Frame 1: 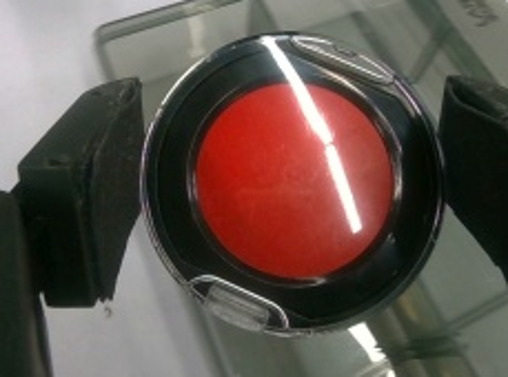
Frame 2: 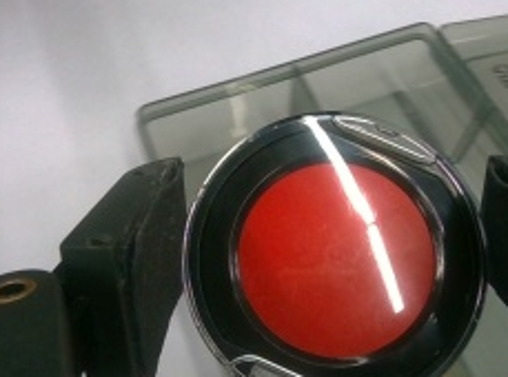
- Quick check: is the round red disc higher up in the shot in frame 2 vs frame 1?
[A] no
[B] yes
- A
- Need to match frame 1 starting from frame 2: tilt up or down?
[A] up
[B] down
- B
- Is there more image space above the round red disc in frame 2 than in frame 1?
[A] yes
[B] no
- A
